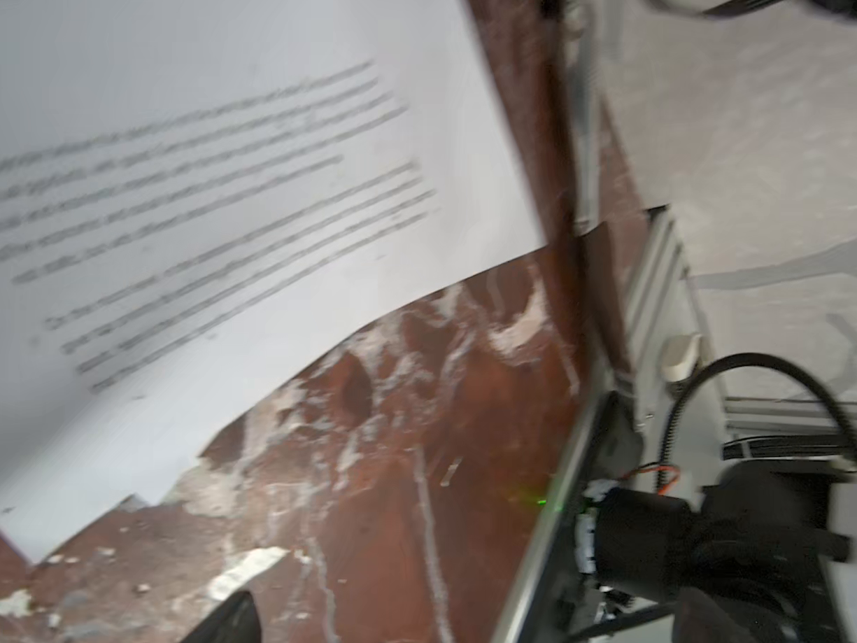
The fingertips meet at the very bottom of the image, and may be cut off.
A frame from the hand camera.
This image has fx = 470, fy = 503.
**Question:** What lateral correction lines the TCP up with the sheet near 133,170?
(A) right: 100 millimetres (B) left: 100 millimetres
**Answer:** (B) left: 100 millimetres

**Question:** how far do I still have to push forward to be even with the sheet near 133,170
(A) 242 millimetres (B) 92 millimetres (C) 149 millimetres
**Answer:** (B) 92 millimetres

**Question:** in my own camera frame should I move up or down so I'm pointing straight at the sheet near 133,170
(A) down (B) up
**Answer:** (B) up

